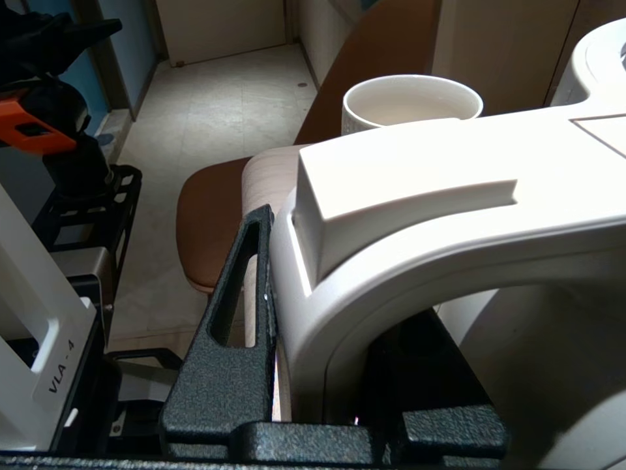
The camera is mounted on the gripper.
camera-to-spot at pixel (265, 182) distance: 17 inches
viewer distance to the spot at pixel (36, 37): 20 inches
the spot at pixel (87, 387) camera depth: 18 inches
